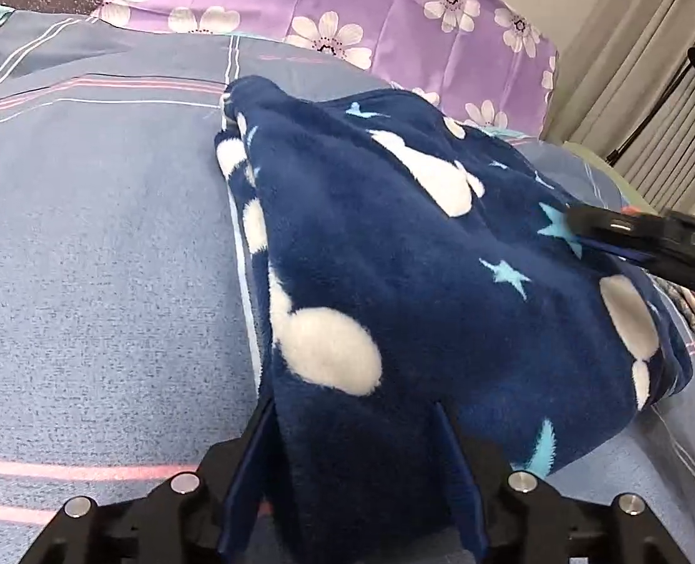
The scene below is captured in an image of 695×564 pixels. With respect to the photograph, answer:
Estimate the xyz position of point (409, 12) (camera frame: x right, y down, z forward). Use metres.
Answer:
(0.175, -0.792, 0.906)

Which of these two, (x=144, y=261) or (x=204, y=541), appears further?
(x=144, y=261)

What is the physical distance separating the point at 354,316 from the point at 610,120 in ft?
5.411

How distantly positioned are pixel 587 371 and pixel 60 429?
0.206m

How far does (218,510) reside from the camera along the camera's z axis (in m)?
0.065

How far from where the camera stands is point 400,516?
0.099 m

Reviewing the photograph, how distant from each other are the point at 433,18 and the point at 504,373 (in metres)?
1.177

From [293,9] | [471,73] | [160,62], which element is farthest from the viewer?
[471,73]

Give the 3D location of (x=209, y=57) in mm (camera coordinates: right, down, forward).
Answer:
(-203, -336, 471)

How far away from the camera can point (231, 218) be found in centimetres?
18.7

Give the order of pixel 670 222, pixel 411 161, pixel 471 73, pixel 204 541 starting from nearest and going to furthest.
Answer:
pixel 204 541 → pixel 670 222 → pixel 411 161 → pixel 471 73

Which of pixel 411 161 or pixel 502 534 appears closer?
pixel 502 534

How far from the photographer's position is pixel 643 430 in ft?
0.629

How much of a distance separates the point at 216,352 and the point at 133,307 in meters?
0.038

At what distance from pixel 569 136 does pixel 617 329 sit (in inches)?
62.08

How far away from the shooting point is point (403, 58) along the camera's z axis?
0.950m

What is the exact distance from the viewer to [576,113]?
4.334ft

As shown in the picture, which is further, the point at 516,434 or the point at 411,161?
the point at 411,161

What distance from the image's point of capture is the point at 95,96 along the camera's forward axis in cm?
24.3

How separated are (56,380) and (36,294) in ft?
0.136

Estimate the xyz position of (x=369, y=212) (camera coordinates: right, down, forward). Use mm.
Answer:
(9, -27, 148)

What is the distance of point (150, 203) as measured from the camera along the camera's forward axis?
0.173m

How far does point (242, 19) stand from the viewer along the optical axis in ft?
2.457
